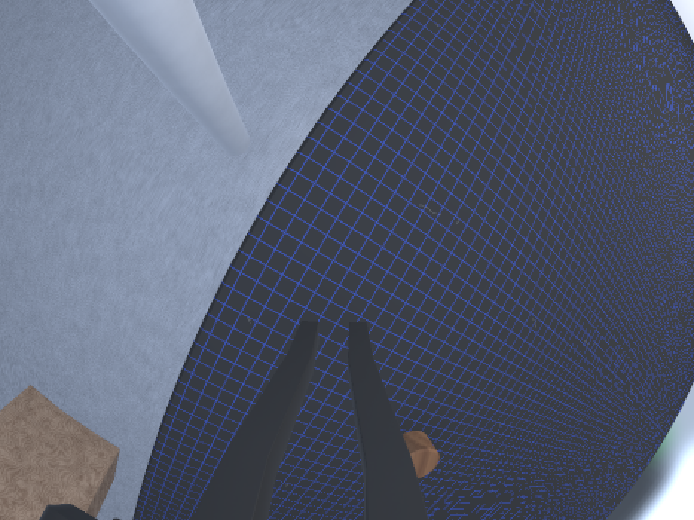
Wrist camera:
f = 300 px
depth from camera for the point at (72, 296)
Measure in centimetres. 78.8 cm
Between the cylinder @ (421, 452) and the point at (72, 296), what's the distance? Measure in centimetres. 122.2 cm
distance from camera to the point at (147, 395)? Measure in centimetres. 89.4 cm
